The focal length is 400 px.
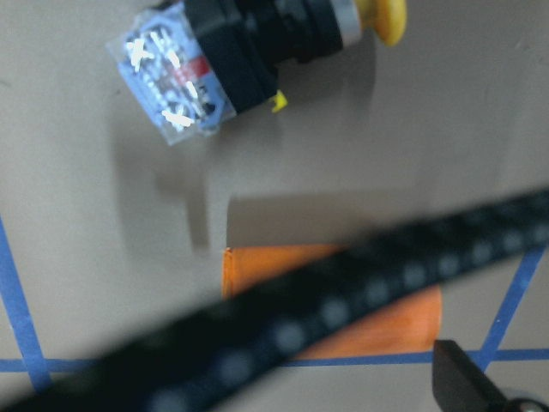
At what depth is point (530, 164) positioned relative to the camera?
0.168 m

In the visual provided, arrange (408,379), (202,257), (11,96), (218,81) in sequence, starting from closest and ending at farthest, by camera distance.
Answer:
(218,81) < (11,96) < (202,257) < (408,379)

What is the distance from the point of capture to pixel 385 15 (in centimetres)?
10.4

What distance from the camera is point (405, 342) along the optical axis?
0.155m

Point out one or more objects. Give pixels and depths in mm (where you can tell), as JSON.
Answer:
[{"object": "yellow button", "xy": [391, 21], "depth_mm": 104}, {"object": "black cable", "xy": [283, 327]}]

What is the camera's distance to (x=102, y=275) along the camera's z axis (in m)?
0.176

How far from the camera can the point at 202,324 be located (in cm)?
13.5

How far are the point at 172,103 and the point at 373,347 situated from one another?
0.115 meters

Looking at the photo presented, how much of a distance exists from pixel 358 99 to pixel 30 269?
0.505 feet

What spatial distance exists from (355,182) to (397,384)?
14.0 centimetres

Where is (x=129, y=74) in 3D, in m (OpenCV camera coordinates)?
(-0.040, -0.037, 0.109)

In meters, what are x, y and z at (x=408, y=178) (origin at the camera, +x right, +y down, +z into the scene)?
(0.055, -0.012, 0.167)

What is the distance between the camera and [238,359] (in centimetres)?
12.4

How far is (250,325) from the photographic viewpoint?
0.436ft

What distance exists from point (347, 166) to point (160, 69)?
8.3 cm

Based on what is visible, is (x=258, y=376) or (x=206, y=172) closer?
(x=258, y=376)

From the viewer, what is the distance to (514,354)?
0.229 meters

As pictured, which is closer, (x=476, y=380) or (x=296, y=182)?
(x=476, y=380)
